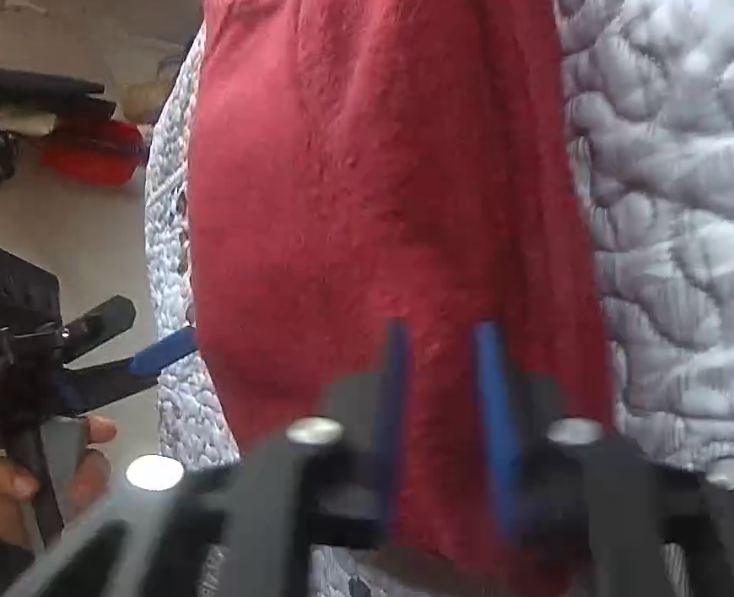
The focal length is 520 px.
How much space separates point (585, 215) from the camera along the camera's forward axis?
0.144m

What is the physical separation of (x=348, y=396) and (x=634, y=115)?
0.103 metres

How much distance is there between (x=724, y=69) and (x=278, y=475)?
127 mm

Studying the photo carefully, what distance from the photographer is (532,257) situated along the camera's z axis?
0.453 feet

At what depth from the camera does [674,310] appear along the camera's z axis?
11.9cm

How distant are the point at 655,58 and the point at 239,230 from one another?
0.181m

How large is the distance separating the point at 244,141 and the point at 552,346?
6.32 inches

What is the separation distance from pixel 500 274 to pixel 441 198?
0.086 feet

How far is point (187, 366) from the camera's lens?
51.9cm

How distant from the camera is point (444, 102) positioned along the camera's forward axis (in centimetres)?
13.2

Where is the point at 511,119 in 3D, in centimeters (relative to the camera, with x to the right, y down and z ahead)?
(4.1, -5.0, 13.6)

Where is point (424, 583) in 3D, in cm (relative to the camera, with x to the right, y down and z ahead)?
(2.2, 13.8, 22.0)

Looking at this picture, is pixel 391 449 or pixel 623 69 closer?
pixel 391 449

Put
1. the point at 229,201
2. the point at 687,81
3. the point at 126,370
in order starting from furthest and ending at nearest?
1. the point at 126,370
2. the point at 229,201
3. the point at 687,81

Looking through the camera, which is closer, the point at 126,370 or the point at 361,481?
the point at 361,481

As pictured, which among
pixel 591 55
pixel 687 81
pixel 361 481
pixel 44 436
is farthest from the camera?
pixel 44 436

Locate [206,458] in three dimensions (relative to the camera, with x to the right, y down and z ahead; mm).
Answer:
(-157, 157, 468)

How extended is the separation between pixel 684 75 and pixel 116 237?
8.452 feet

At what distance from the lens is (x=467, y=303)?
5.19 inches

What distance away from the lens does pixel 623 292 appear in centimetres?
13.4

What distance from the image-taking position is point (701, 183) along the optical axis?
106 mm

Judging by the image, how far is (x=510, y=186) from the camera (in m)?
0.140

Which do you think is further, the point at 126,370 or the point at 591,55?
the point at 126,370
